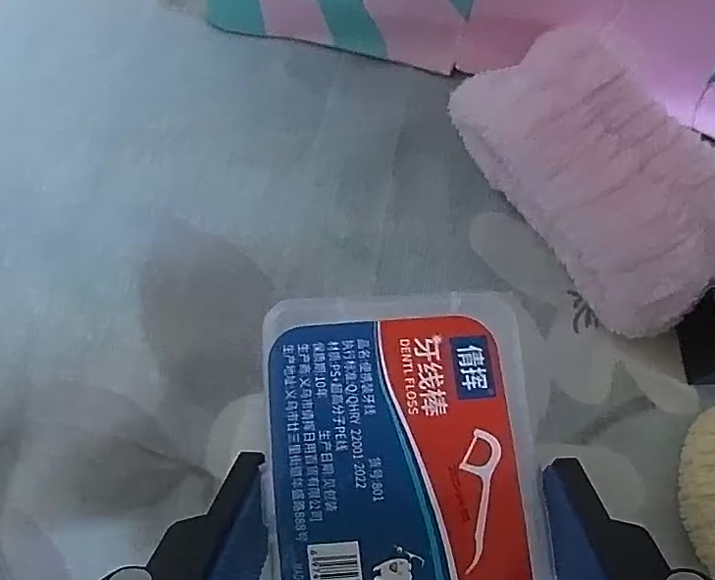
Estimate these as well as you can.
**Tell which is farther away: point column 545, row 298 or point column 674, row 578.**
Point column 545, row 298.

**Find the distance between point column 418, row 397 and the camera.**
4.6 in.

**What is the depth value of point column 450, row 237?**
6.5 in.

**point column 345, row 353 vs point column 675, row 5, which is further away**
Point column 675, row 5.

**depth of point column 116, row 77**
7.4 in.

